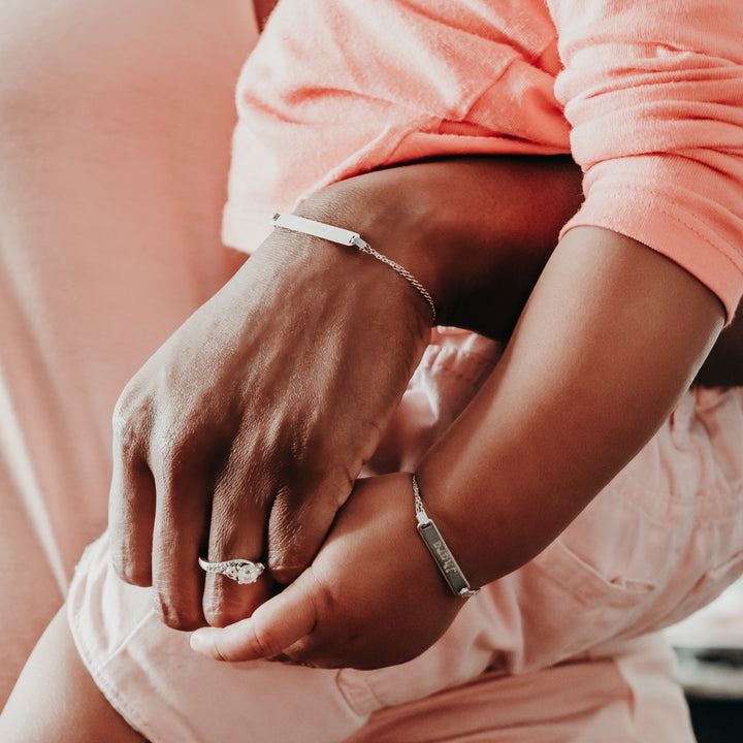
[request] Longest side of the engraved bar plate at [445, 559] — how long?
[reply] 26 mm
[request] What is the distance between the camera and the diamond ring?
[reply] 353 mm
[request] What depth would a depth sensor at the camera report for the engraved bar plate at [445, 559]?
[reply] 344 mm
